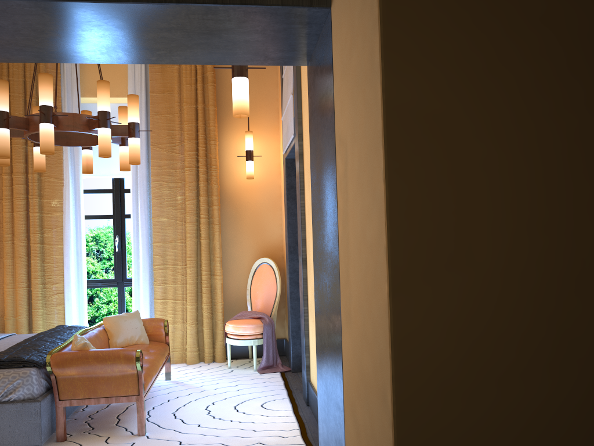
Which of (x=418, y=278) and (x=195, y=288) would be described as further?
(x=195, y=288)

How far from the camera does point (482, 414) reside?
4.03ft

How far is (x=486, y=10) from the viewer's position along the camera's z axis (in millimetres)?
1250

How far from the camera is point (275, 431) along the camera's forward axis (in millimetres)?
3554

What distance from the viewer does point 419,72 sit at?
1.23 m

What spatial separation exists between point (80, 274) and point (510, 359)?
5258 millimetres

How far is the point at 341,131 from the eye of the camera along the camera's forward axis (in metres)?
1.66

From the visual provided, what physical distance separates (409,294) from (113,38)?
1513 mm

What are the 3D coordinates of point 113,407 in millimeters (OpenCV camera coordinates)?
(-1494, 1415, 4199)

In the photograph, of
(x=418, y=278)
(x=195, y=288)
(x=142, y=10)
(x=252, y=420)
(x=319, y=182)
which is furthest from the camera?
(x=195, y=288)

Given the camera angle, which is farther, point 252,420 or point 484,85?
point 252,420

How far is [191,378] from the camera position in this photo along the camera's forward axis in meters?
5.04

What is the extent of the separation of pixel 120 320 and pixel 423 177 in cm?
411

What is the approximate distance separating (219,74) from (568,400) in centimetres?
543

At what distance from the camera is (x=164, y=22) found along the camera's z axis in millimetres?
1842

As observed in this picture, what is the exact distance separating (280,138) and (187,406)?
3.19 m

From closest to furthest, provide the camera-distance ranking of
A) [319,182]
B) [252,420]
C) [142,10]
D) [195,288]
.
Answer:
[142,10] < [319,182] < [252,420] < [195,288]

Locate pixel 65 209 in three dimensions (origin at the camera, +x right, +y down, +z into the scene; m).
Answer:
(-2.50, -0.26, 5.56)

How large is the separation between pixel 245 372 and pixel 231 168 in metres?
2.30

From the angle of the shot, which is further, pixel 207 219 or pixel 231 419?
pixel 207 219

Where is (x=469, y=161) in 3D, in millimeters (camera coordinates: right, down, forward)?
(415, -175, 1238)

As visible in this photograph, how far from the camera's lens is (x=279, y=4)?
1747mm

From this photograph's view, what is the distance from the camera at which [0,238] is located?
5.48 metres
